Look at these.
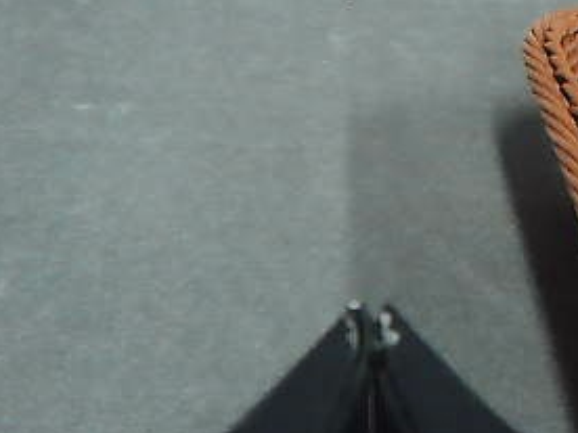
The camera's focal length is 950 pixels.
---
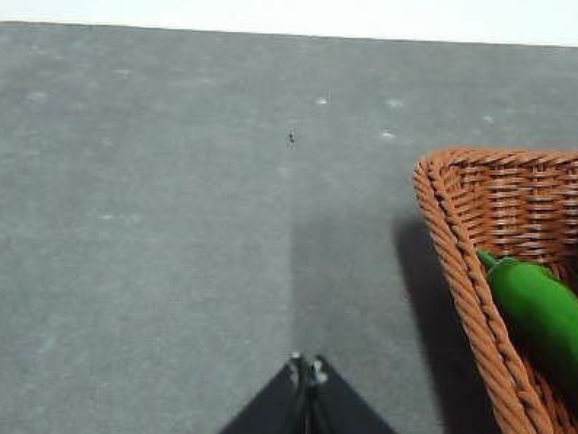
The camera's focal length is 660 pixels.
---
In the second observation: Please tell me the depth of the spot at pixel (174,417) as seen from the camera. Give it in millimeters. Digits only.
269
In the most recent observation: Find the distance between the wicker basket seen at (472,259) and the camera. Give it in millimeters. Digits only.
269
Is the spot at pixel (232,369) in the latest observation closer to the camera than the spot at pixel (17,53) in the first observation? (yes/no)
Yes.
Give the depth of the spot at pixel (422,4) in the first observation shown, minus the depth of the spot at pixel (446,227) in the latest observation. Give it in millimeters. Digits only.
200
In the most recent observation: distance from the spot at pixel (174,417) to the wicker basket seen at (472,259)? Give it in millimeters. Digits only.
138
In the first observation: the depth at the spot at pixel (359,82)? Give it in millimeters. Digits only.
421
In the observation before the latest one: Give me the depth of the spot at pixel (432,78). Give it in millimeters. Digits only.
426
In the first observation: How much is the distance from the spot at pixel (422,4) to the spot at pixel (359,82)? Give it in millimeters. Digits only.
91
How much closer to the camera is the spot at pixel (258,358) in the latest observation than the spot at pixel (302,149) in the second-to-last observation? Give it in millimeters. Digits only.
78
